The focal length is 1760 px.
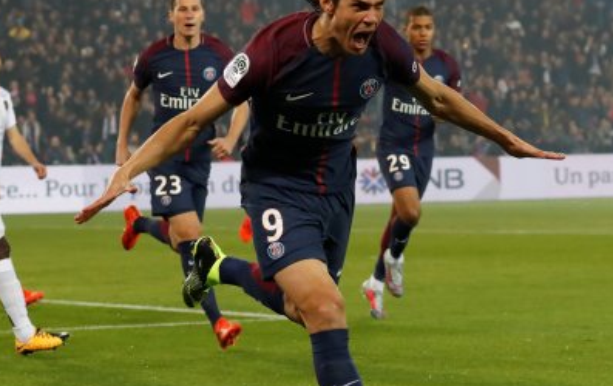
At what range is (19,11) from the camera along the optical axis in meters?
41.2

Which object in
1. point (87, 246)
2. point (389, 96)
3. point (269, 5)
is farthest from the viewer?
point (269, 5)

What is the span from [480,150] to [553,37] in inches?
285

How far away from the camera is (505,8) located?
48.7m

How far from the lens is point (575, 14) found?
50.1 m

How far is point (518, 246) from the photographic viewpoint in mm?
22101

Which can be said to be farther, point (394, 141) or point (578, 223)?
point (578, 223)

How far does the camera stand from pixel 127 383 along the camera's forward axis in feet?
31.9

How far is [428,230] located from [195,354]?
15.4 m

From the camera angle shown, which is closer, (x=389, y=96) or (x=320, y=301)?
(x=320, y=301)

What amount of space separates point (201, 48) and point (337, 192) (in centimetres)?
543

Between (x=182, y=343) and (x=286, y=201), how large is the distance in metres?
4.91

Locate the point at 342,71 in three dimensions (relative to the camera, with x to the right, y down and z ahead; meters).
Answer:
(0.14, -0.47, 6.82)

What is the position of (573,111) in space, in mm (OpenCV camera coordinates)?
(6939, -2105, 45681)

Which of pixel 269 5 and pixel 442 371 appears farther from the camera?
pixel 269 5

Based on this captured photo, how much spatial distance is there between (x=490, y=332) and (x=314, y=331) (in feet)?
18.9

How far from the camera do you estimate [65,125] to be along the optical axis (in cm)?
3835

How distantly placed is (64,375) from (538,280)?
759 centimetres

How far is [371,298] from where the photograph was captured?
1359 cm

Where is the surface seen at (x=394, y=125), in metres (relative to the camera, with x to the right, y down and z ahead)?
(0.73, -0.55, 14.52)

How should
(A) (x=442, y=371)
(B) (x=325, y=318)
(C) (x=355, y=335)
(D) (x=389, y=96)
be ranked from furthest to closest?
1. (D) (x=389, y=96)
2. (C) (x=355, y=335)
3. (A) (x=442, y=371)
4. (B) (x=325, y=318)

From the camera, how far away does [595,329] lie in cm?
1225

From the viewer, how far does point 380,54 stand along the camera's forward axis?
22.7 feet
